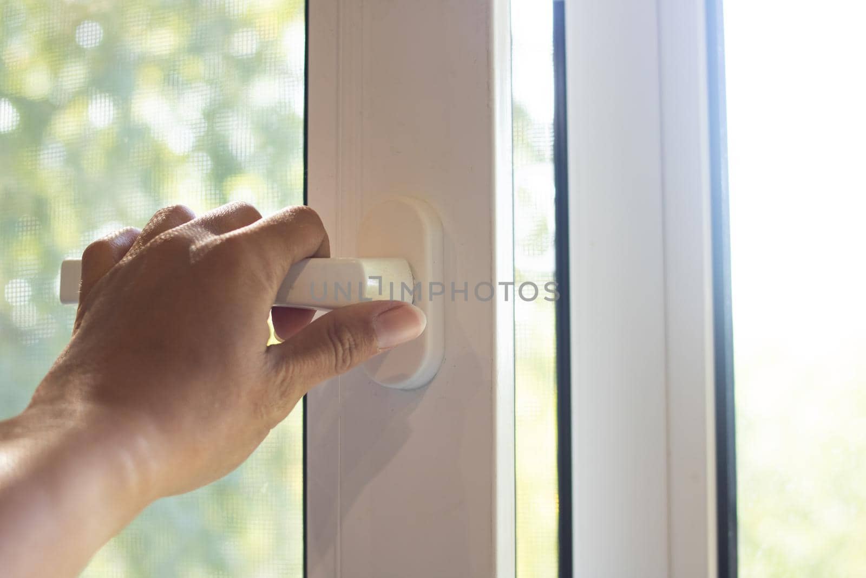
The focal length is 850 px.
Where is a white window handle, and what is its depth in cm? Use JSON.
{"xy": [369, 283], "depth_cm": 27.8}
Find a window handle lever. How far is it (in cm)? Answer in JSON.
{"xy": [309, 281], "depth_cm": 28.1}
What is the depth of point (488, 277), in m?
0.301
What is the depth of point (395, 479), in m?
0.313
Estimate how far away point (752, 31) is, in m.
0.329
